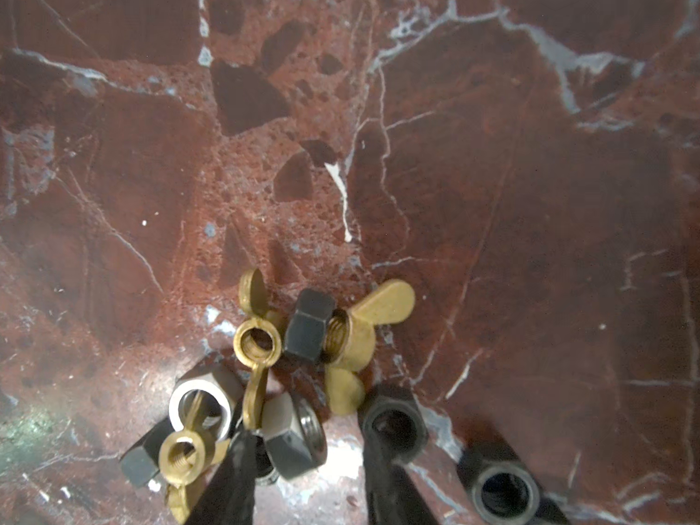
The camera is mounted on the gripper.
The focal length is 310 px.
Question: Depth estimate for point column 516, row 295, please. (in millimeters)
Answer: about 115 mm

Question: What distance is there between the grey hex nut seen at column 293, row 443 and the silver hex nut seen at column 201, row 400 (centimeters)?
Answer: about 3.7 cm

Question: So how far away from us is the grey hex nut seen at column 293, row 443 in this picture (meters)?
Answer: about 0.095 m

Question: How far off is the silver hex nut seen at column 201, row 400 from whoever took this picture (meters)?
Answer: about 0.105 m

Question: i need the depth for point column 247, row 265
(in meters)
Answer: about 0.114 m

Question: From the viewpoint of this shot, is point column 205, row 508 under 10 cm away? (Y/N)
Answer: Y

